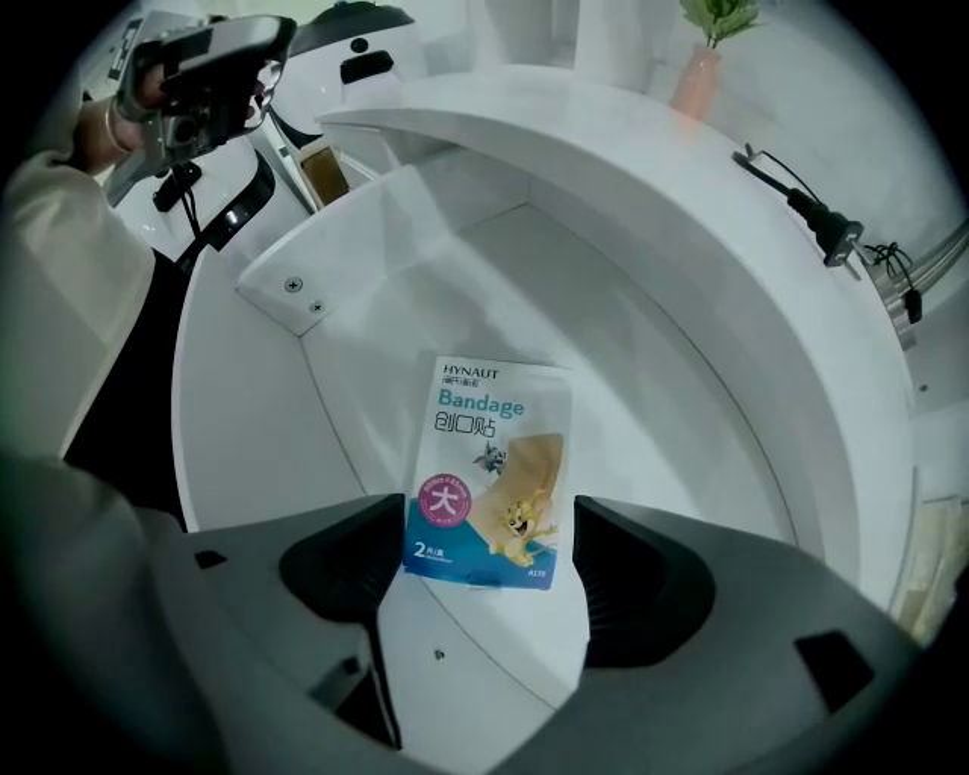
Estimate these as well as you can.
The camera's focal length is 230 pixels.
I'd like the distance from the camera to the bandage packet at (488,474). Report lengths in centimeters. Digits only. 12.6
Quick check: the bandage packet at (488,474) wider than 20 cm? no
